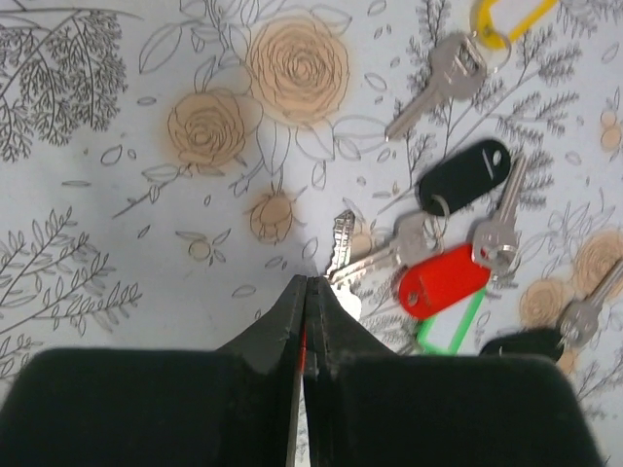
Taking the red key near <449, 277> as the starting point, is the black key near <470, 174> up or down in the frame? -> up
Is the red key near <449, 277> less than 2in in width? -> yes
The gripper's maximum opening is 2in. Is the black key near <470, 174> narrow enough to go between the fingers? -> yes
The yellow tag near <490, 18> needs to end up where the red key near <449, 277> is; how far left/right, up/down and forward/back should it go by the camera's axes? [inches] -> left 1in, then down 4in, then forward 0in
